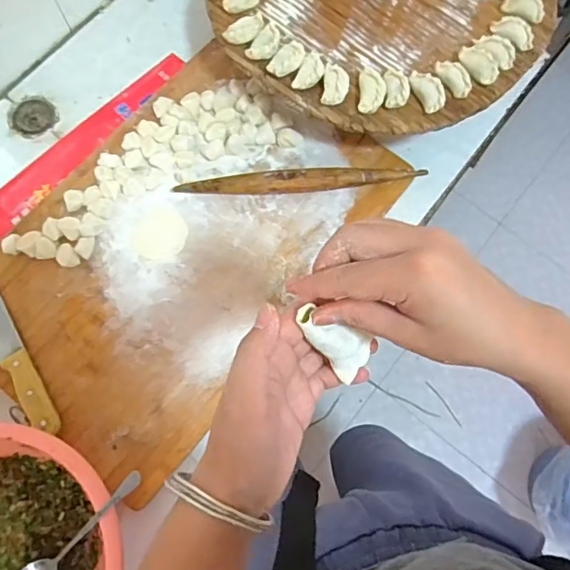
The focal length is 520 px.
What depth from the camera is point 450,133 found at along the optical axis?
2.569ft

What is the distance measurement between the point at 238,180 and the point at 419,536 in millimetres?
469

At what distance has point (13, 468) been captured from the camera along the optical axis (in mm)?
594

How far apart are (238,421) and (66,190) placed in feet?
1.817

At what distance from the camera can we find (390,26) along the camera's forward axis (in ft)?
2.224

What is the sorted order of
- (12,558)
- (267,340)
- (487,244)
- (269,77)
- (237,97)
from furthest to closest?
1. (487,244)
2. (237,97)
3. (269,77)
4. (12,558)
5. (267,340)

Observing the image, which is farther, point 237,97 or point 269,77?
point 237,97

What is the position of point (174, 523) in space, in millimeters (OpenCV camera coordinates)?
(-61, 133, 291)

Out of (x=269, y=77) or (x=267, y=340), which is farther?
(x=269, y=77)

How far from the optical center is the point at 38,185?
28.90 inches

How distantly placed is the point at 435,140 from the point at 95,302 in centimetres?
54.4

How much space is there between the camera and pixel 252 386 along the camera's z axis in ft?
0.850

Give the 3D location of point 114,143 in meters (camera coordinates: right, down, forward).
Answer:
(-0.234, -0.195, 0.716)

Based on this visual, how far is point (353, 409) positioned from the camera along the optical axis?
1355mm

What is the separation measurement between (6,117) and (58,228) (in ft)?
0.766

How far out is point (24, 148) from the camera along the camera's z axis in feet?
2.473

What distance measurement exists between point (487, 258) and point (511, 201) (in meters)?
0.221

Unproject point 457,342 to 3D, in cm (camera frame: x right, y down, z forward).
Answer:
(9.0, 3.0, 26.8)

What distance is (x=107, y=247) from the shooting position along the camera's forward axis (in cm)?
68.5

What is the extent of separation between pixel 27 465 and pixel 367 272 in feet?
1.704

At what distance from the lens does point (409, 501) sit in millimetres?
451

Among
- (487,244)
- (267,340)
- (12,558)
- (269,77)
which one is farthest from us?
(487,244)

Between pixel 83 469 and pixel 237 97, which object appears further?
pixel 237 97
